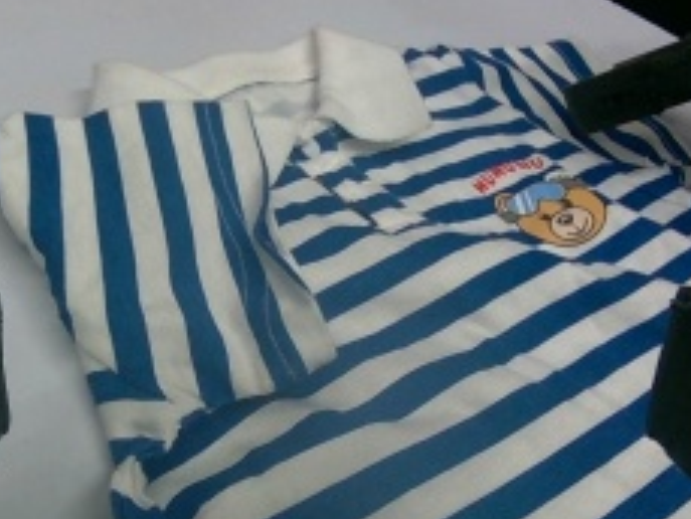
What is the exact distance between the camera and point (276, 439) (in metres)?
0.148

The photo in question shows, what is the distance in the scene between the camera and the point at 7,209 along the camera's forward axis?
0.176m

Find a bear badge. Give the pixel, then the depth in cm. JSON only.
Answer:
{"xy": [550, 206], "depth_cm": 25.8}

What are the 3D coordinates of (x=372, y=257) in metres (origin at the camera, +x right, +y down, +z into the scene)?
(0.008, 0.000, 0.206)

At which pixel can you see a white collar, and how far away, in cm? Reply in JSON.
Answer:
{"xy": [351, 70], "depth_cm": 28.1}

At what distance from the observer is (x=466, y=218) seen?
0.245 meters

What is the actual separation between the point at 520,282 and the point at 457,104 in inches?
4.63

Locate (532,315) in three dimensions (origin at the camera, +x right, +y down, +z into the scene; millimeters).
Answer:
(57, 17, 209)

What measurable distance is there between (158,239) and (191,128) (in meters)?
0.051

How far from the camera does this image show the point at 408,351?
18.6 centimetres

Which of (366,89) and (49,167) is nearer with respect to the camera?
(49,167)

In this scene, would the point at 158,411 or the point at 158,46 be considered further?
the point at 158,46

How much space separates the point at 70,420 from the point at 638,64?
25.1 centimetres

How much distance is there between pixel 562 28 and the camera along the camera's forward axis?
40.8cm

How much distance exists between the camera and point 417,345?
0.190m

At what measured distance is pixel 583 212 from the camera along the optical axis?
0.257 metres

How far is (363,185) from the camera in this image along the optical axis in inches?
9.38

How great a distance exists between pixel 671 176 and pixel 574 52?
4.13 inches

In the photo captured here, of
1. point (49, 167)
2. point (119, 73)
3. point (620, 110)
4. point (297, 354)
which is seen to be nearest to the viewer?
point (297, 354)
